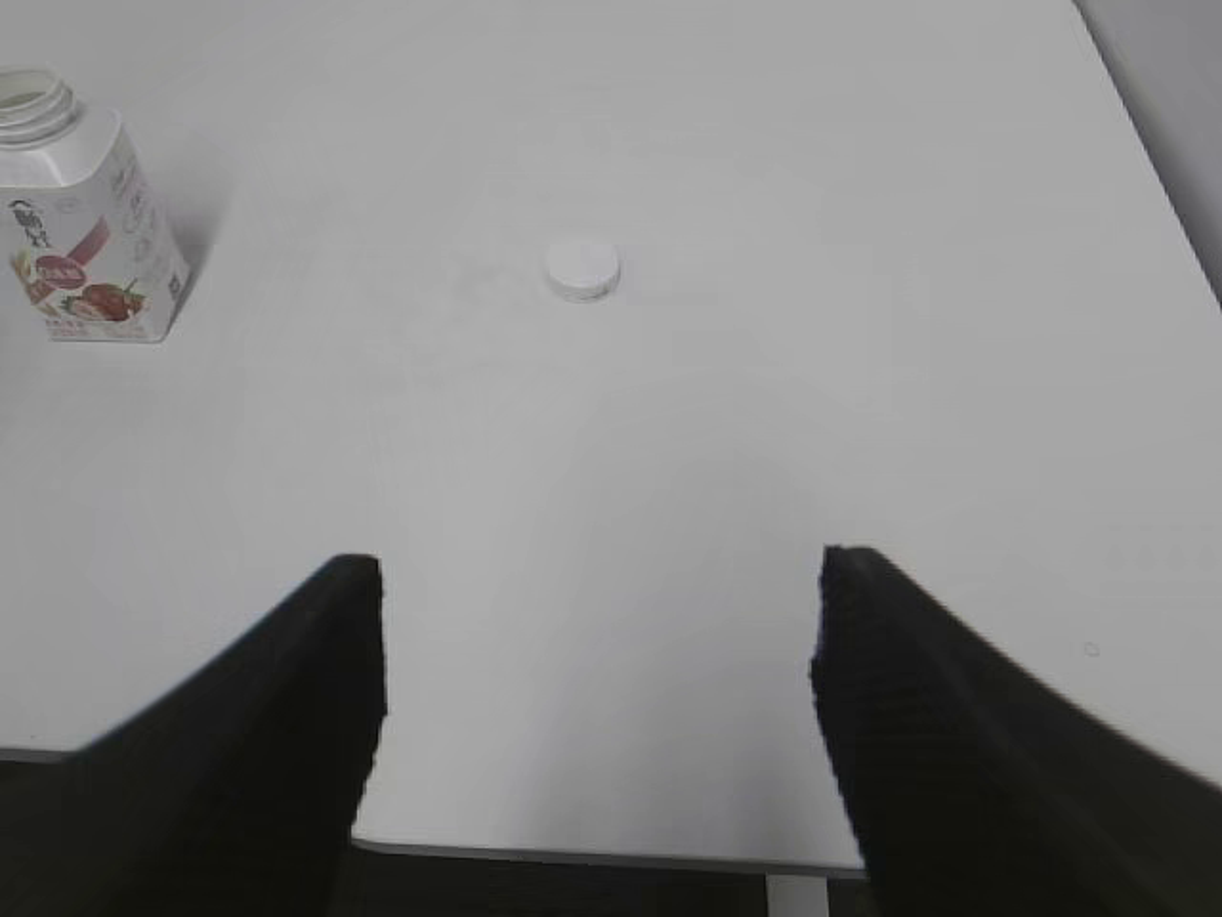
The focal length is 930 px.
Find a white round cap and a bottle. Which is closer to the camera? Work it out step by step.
White round cap: pixel (583, 268), depth ≈ 48.5 cm
Bottle: pixel (90, 253), depth ≈ 41.1 cm
Compare the depths: 41.1 < 48.5
Answer: bottle
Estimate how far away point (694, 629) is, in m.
0.372
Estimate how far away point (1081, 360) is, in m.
0.460
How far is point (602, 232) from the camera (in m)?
0.507
